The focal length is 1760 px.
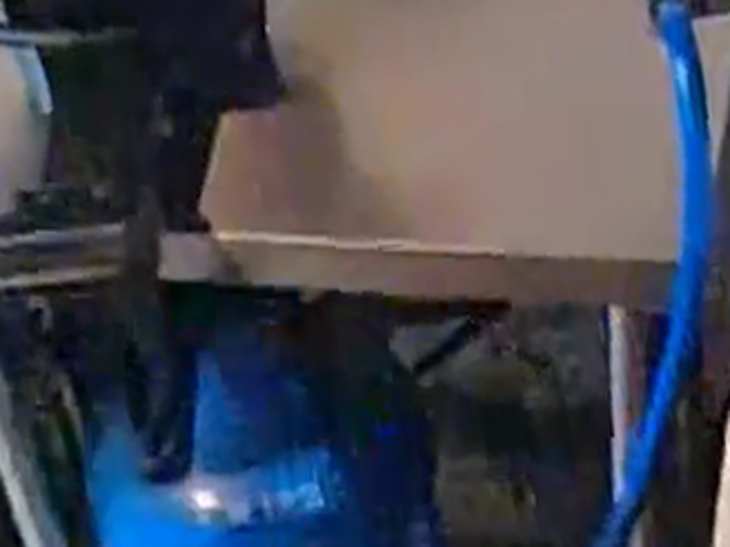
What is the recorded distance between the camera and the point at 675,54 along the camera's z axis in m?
1.09

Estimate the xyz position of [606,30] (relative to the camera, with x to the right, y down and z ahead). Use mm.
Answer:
(212, -214, 1537)

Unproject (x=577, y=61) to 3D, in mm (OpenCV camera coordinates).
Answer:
(190, -189, 1564)

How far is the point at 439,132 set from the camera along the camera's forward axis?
5.415ft

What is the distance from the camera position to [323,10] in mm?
1570

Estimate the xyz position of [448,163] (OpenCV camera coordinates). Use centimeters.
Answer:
(8.0, -10.5, 167.4)

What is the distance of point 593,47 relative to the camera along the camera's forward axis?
1.55 m

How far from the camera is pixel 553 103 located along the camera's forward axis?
160.6 centimetres

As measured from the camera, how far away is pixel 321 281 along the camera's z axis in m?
1.18

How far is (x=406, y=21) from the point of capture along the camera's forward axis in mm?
1567

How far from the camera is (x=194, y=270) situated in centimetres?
119.1

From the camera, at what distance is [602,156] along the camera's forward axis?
5.379ft

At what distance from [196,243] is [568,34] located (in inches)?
19.96
